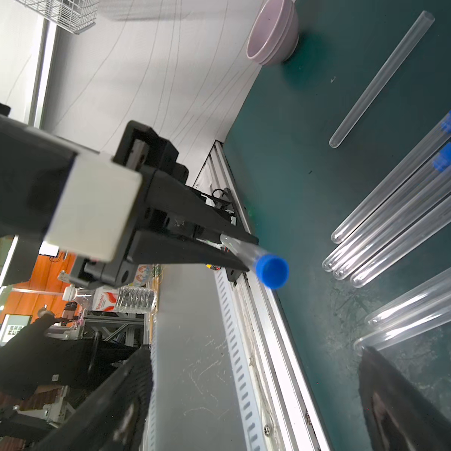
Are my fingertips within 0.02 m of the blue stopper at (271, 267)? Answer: No.
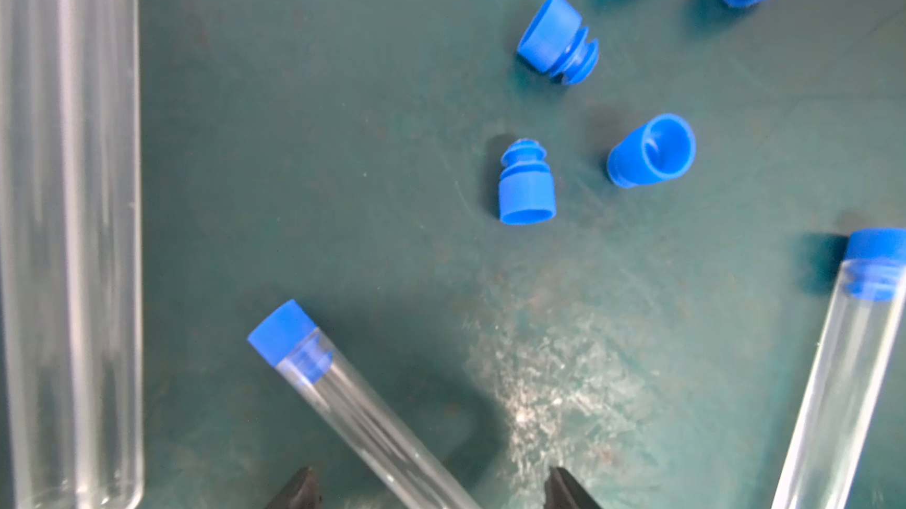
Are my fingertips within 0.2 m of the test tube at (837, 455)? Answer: Yes.
